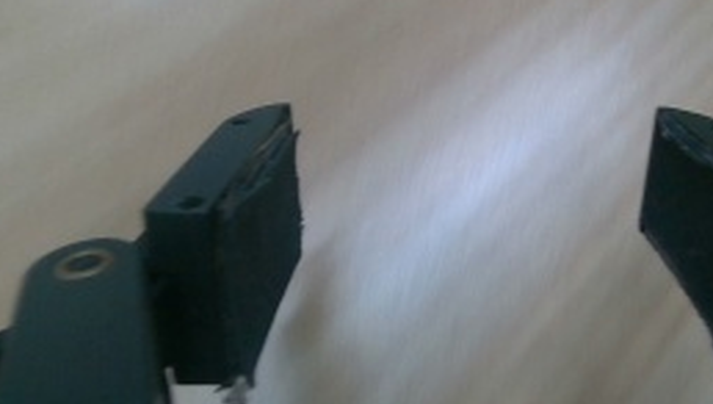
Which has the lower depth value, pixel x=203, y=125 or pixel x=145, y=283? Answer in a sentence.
It looks like pixel x=145, y=283 is nearer.

